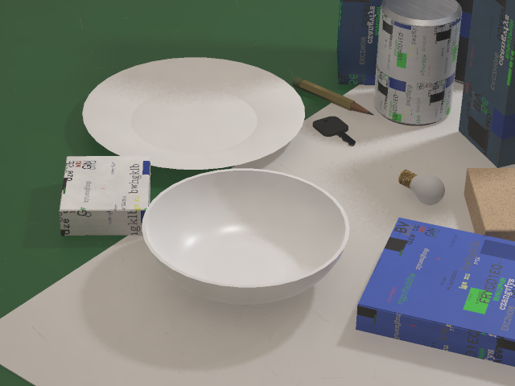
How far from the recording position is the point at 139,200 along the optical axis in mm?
1142

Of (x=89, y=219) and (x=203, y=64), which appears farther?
(x=203, y=64)

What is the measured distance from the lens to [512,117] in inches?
47.85

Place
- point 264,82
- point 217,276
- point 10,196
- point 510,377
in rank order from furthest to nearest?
point 264,82
point 10,196
point 217,276
point 510,377

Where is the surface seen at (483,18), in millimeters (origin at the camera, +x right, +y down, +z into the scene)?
(197, -152, 1211)

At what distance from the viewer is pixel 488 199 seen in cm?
114.9

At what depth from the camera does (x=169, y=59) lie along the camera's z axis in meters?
1.369

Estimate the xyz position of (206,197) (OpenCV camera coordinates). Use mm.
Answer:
(-42, 4, 1144)

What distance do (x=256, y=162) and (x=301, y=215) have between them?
123 millimetres

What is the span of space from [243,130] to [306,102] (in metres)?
0.087

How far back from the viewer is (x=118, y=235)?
1144 millimetres

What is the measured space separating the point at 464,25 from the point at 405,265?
345 millimetres

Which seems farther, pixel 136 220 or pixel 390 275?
pixel 136 220

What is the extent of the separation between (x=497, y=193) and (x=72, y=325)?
1.216ft

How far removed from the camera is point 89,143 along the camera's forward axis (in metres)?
1.266

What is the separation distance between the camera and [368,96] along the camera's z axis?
1345mm

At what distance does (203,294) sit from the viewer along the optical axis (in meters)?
1.035
